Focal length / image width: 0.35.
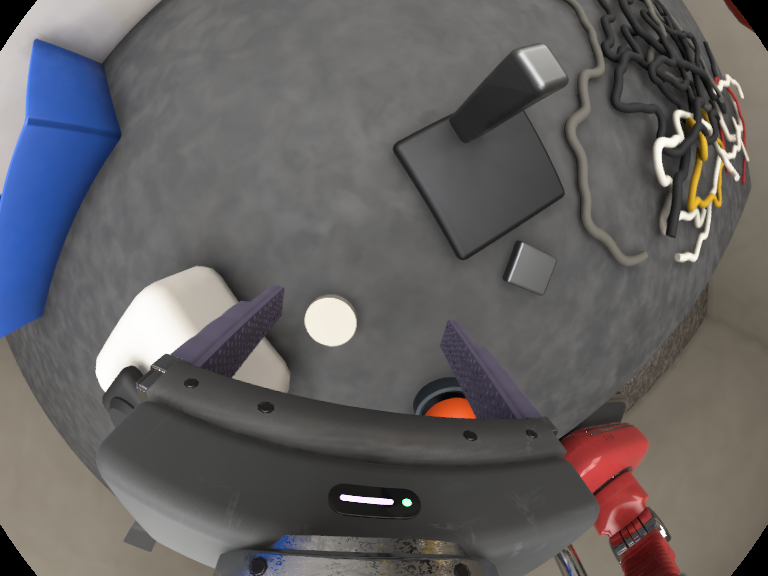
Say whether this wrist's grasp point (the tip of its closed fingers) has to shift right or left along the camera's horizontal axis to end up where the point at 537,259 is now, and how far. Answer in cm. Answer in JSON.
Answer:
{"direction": "right", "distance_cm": 18.9}

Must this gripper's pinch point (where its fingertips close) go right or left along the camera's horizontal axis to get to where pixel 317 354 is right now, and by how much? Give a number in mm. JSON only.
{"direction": "left", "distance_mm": 64}

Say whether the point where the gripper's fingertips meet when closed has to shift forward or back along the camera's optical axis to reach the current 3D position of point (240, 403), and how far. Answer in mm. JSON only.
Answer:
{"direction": "back", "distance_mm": 145}

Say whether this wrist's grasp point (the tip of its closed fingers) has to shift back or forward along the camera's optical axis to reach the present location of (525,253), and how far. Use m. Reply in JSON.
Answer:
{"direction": "forward", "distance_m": 0.064}

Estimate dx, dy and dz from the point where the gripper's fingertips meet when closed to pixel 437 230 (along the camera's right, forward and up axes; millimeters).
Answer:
(71, 70, 83)

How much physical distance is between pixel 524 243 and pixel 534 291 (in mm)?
59

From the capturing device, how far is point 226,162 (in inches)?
9.57

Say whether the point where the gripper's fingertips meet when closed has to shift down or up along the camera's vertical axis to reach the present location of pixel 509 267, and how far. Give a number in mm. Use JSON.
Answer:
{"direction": "up", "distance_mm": 46}

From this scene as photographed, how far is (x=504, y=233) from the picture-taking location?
263 mm

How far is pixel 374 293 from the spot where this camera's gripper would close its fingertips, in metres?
0.09

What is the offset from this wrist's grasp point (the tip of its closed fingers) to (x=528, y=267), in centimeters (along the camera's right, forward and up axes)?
(17.7, 6.8, 4.6)

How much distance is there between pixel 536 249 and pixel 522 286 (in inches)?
1.78

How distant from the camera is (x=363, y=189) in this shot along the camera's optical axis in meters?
0.26

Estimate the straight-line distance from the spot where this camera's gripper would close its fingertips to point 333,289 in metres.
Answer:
0.09

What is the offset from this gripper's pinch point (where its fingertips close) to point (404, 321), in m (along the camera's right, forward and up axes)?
(0.038, 0.095, -0.014)

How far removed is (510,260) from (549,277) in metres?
0.06

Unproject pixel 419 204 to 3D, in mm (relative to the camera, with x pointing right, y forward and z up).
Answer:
(36, 268, 86)

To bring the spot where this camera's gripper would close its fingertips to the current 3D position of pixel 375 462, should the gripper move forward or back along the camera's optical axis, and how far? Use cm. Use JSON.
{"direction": "back", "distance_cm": 15.0}

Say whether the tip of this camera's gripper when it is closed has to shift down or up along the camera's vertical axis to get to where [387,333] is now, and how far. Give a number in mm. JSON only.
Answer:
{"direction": "down", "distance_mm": 28}

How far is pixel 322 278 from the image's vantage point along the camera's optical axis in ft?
0.93
